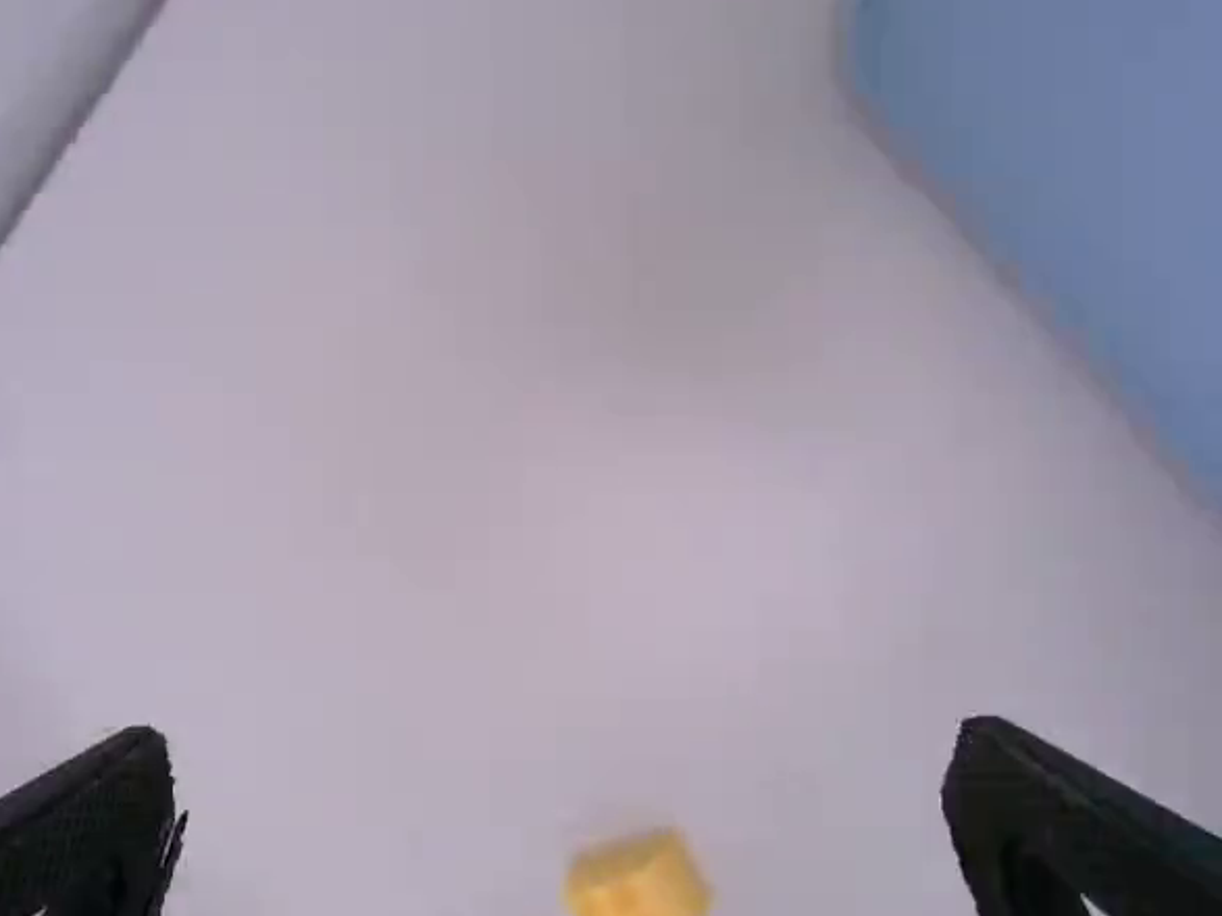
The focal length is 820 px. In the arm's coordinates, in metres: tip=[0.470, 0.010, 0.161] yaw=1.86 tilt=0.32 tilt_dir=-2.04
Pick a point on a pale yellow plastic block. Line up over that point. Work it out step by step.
Pale yellow plastic block: pixel (635, 892)
Where the gripper would land: (699, 441)
Offset right in the image ≈ -0.018 m
Offset up in the image ≈ -0.173 m
Image right, in the arm's axes = (cos(yaw), sin(yaw)) = (cos(1.86), sin(1.86)) = (-0.285, 0.958)
Image up, in the arm's axes = (-sin(yaw), cos(yaw)) = (-0.958, -0.285)
Move = offset right × image right + offset up × image up = -0.018 × (-0.285, 0.958) + (-0.173) × (-0.958, -0.285) = (0.171, 0.032) m
New position = tip + move = (0.470, 0.010) + (0.171, 0.032) = (0.641, 0.042) m
Length of the move = √(0.171² + 0.032²) = 0.174 m
Already lined up (within 0.02 m)? 0.174 ≥ 0.02, so no
